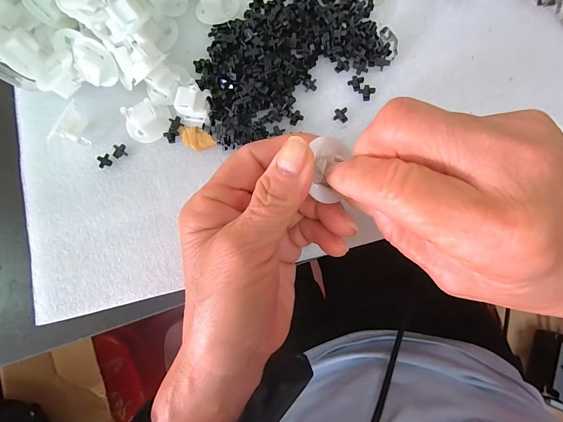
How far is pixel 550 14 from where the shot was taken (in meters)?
0.211

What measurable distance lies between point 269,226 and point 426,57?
175 mm

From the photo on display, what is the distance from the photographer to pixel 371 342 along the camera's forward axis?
0.303m

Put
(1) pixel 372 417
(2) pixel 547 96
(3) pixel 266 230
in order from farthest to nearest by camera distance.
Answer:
(1) pixel 372 417 > (2) pixel 547 96 > (3) pixel 266 230

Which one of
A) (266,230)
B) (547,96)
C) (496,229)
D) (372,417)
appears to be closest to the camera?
(496,229)

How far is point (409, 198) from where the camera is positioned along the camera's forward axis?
0.352 ft

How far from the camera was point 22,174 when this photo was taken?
0.224 meters

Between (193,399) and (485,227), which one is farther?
(193,399)

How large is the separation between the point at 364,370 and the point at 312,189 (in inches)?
7.90

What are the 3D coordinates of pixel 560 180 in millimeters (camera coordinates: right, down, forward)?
(86, -9, 95)

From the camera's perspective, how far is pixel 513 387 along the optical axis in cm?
27.4

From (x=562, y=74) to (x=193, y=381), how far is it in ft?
0.949

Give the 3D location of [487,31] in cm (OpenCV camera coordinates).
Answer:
(14.4, -12.6, 21.5)

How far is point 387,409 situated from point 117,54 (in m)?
0.325

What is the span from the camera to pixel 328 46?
0.702 feet

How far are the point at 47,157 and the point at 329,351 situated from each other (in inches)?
11.67

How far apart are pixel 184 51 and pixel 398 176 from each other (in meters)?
0.197

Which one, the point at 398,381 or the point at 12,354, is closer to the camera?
the point at 12,354

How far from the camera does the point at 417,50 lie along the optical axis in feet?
0.711

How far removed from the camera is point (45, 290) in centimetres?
21.0

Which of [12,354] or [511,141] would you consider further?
[12,354]

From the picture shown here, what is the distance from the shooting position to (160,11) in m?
0.223

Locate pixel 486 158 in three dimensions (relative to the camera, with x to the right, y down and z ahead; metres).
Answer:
(0.068, -0.017, 0.102)
